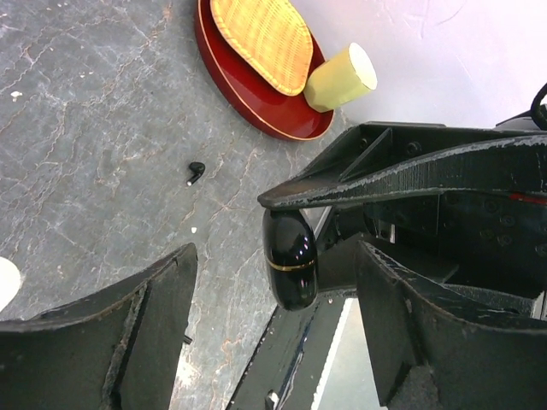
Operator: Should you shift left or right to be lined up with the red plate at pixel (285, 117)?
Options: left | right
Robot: right
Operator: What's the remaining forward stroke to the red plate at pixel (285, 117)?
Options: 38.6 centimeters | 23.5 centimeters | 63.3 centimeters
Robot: 38.6 centimeters
